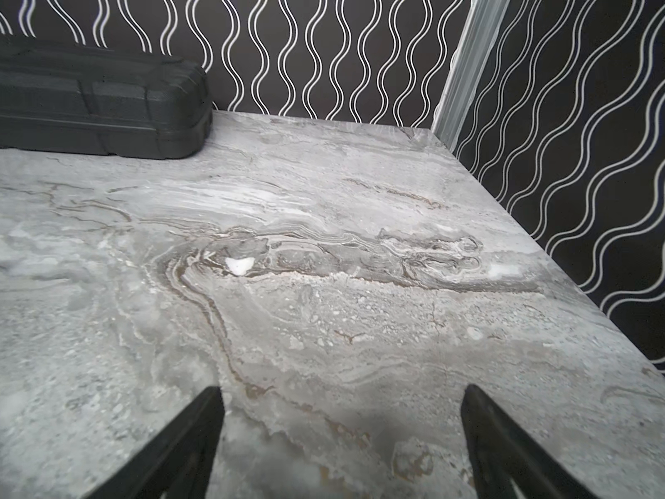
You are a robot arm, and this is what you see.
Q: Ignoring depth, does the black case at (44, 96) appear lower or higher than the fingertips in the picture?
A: higher
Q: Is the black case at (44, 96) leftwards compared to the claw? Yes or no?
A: yes
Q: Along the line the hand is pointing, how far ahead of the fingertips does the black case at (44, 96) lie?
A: about 0.207 metres
